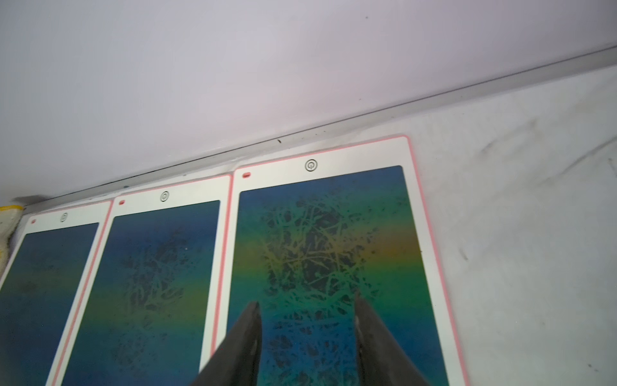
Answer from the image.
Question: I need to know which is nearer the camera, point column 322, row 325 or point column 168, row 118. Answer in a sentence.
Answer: Point column 322, row 325 is in front.

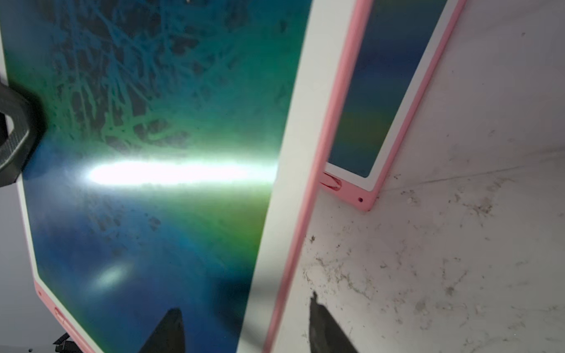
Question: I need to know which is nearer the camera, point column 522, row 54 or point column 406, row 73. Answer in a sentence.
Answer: Point column 522, row 54 is in front.

